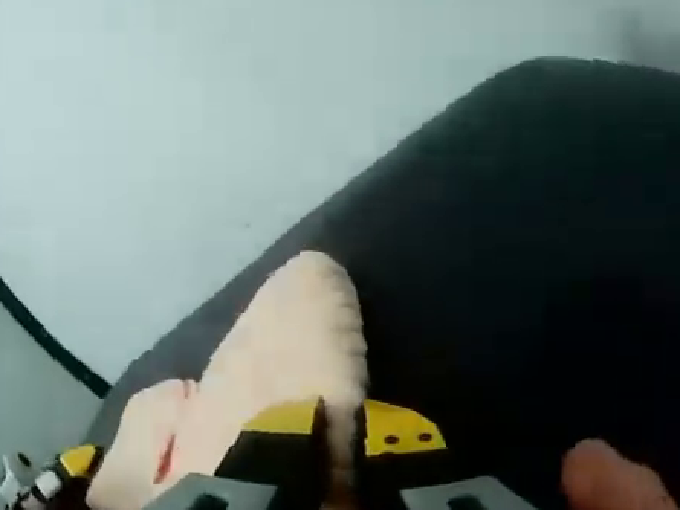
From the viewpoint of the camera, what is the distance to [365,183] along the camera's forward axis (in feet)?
1.237

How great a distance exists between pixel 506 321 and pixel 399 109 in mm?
338

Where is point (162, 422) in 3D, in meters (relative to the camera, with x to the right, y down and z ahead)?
(-0.152, 0.143, 0.218)

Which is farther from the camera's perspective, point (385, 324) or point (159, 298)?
point (159, 298)

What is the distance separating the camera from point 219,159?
16.68 inches

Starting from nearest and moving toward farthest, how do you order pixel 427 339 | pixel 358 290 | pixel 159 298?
pixel 427 339 → pixel 358 290 → pixel 159 298

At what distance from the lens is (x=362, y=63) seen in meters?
0.349

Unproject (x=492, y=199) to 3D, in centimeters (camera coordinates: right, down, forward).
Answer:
(9.6, -3.5, 18.6)

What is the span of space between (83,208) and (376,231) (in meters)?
0.556

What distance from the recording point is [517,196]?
17.0 cm

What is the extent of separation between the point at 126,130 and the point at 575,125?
0.554 metres

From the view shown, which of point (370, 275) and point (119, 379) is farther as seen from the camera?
point (119, 379)

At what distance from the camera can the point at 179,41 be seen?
1.067 ft

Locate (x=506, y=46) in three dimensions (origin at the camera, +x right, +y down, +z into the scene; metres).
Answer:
(0.218, -0.275, 0.318)

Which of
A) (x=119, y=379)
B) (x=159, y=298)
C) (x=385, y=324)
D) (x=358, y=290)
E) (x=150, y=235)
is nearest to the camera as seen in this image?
(x=385, y=324)

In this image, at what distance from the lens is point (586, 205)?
0.124 metres

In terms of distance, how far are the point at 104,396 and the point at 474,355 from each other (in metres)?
1.066

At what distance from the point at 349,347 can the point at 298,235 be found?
0.302m

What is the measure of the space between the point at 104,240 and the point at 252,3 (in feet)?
1.601

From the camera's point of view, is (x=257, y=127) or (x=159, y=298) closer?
(x=257, y=127)

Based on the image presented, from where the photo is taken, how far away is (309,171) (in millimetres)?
433

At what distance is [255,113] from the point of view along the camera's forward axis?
15.26 inches

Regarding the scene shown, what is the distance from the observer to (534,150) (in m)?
0.187
